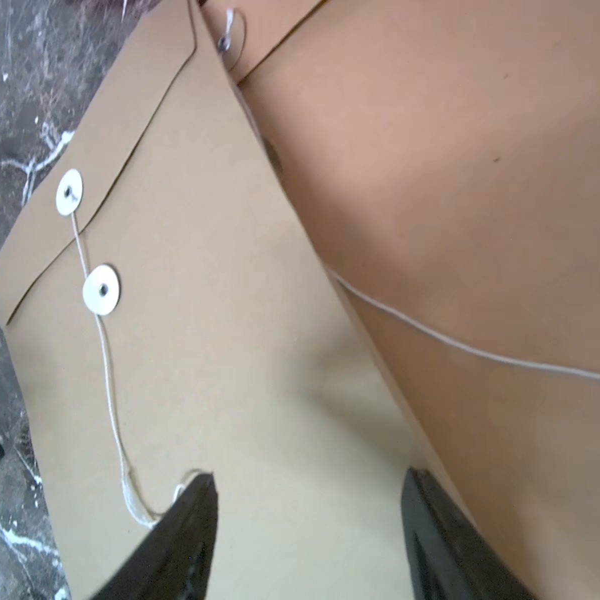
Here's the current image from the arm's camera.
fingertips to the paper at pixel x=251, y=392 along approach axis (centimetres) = 4.6
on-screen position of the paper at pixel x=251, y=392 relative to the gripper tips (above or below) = above
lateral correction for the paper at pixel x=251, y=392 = left
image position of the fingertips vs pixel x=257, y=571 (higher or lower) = higher
